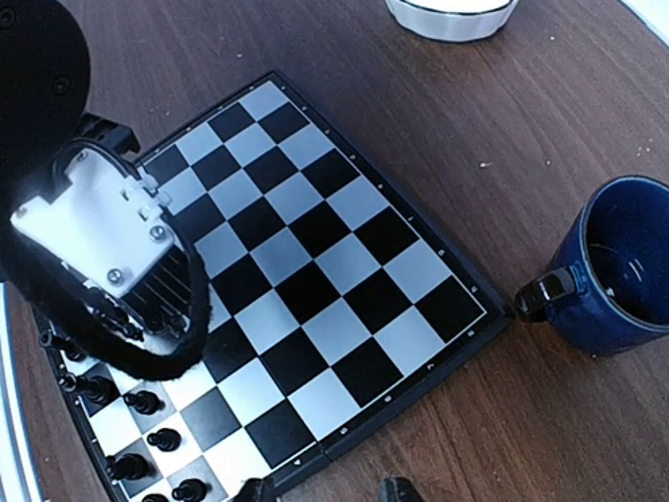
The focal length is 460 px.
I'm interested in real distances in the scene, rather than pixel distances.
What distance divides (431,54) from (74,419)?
1.363 ft

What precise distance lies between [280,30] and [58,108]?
35.8 cm

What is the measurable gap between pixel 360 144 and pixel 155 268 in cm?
21.6

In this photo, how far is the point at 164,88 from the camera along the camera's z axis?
40.8 centimetres

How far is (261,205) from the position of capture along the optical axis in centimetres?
31.8

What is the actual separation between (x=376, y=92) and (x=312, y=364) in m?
0.230

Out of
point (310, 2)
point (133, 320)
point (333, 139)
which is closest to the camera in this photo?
point (133, 320)

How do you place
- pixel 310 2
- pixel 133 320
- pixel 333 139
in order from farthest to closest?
pixel 310 2 > pixel 333 139 > pixel 133 320

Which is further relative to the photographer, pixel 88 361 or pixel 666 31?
pixel 666 31

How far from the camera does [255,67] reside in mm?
400

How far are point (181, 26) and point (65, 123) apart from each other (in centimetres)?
40.6

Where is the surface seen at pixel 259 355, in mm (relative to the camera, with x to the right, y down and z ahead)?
(-46, 65, 275)

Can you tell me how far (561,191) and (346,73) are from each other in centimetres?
20.7

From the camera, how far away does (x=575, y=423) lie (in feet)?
0.814

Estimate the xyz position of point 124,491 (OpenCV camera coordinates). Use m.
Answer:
(-0.135, 0.157, 0.247)

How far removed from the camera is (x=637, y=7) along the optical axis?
0.392 meters

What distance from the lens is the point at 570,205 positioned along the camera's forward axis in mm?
308

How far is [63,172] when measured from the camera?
0.584 ft

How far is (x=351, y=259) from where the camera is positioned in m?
0.293

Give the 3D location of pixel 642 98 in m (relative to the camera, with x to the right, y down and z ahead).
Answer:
(0.284, -0.140, 0.340)

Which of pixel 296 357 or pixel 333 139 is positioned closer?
pixel 296 357

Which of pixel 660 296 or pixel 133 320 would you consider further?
pixel 660 296

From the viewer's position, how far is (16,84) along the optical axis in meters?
0.096
